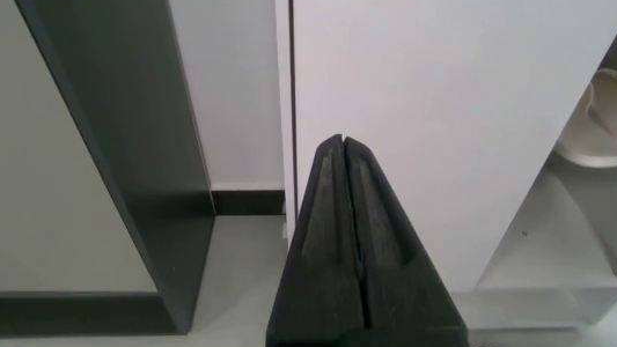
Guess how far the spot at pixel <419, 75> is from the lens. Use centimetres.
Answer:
29.9
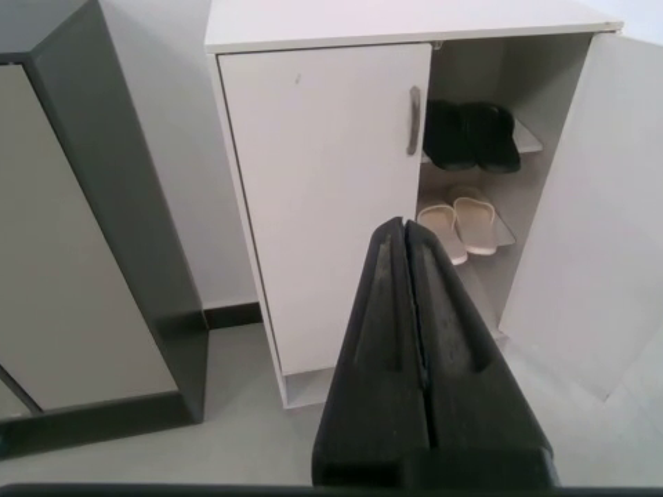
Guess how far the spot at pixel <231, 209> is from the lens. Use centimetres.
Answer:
93.7
